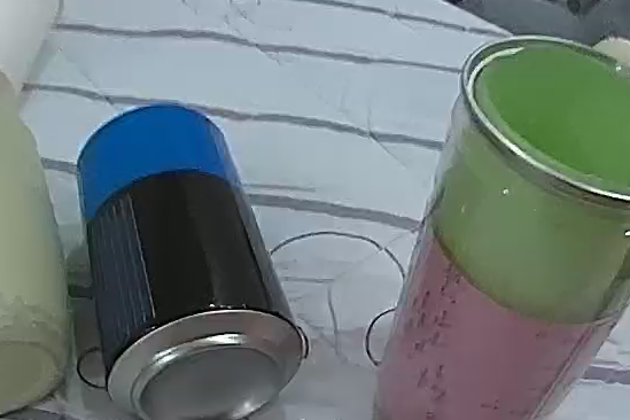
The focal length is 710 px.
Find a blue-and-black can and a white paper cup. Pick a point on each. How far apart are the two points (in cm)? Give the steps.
Blue-and-black can: pixel (199, 334), depth ≈ 20.9 cm
White paper cup: pixel (1, 14), depth ≈ 33.7 cm
Offset across the image ≈ 19.5 cm
Depth offset = 33.7 - 20.9 = 12.8 cm
Straight-line distance = sqrt(offset across the image^2 + depth offset^2) = sqrt(19.5^2 + 12.8^2) = 23.3 cm
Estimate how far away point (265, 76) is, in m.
0.38
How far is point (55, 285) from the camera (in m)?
0.24
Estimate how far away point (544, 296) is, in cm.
16.9
